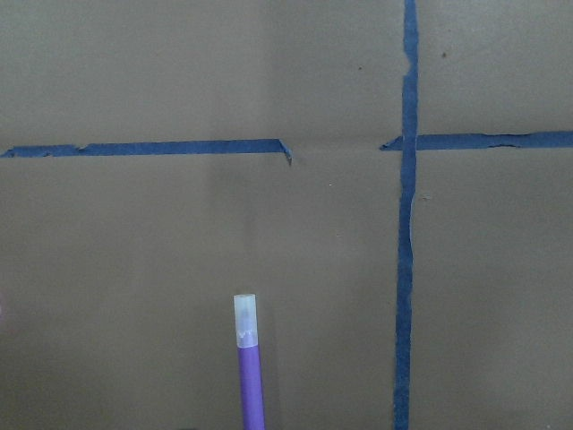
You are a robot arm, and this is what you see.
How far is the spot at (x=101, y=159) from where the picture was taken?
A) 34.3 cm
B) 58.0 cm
A
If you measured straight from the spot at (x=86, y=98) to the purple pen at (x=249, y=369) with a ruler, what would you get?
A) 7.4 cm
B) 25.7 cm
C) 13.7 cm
B
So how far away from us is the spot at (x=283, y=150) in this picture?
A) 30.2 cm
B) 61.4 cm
A
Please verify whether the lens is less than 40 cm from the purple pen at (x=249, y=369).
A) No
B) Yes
B
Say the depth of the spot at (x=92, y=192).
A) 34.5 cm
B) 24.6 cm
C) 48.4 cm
A
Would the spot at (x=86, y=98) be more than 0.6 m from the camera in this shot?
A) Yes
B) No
B
